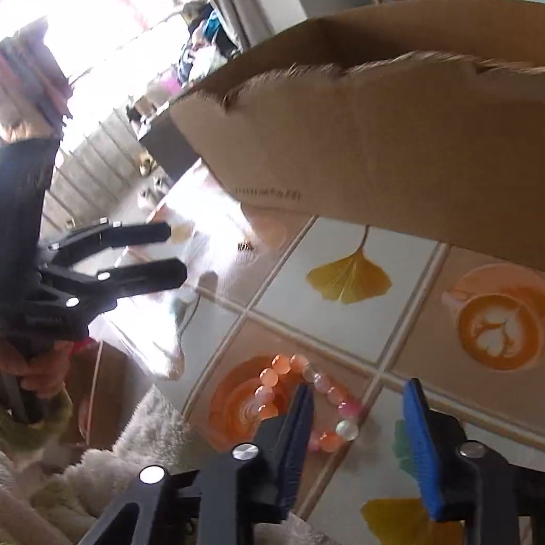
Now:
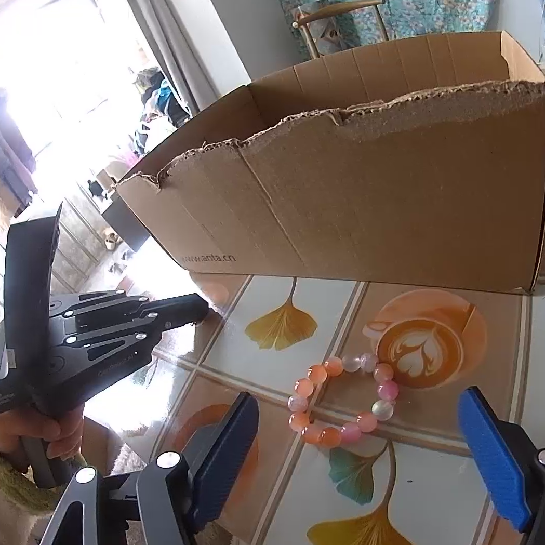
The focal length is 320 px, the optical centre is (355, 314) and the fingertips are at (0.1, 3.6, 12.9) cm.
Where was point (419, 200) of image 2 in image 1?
[535, 176]
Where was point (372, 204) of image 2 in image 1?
[483, 169]
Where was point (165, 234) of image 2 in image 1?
[220, 161]
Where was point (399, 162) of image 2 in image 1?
[527, 132]
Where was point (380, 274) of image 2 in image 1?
[466, 240]
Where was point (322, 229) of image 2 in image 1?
[414, 182]
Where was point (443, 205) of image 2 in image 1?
out of view
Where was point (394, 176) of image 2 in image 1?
[516, 145]
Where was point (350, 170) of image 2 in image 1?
[469, 127]
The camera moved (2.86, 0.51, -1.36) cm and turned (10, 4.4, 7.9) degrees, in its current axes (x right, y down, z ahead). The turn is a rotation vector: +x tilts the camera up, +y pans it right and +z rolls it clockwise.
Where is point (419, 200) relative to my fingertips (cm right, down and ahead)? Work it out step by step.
Same point in image 1: (535, 176)
Lens distortion: too large to triangulate
Depth ~ 13.1 cm
Right of the camera ~ 2.8 cm
Down from the camera ~ -5.0 cm
Offset = (right, down, depth) - fingertips = (2.8, -5.0, 13.1) - (0.1, 3.6, 12.9) = (2.7, -8.6, 0.2) cm
Between the fingers? no
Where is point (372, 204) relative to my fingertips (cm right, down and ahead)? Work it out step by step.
Same point in image 1: (483, 169)
Lens distortion: too large to triangulate
Depth ~ 14.2 cm
Right of the camera ~ 0.8 cm
Down from the camera ~ -5.1 cm
Offset = (right, down, depth) - fingertips = (0.8, -5.1, 14.2) - (0.1, 3.6, 12.9) = (0.7, -8.7, 1.3) cm
Between the fingers? no
